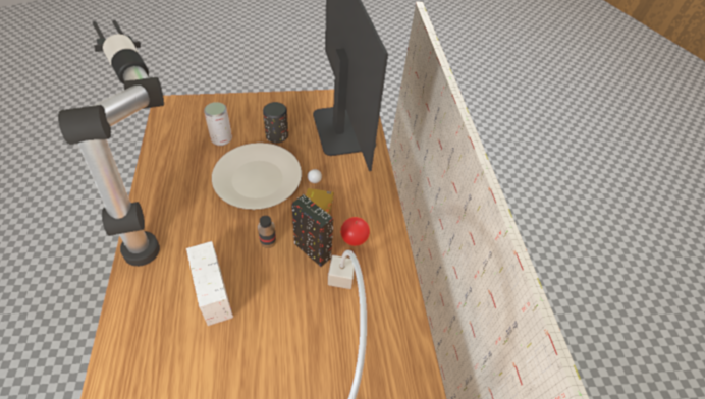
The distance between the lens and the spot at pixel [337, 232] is 1.21 meters.
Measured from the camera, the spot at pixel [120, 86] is 2.50 meters away.
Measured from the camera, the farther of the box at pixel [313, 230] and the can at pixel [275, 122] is the can.
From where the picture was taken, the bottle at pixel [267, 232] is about 1.11 meters away.
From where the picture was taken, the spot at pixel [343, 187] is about 1.32 meters away.
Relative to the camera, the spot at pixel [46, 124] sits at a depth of 2.27 meters.
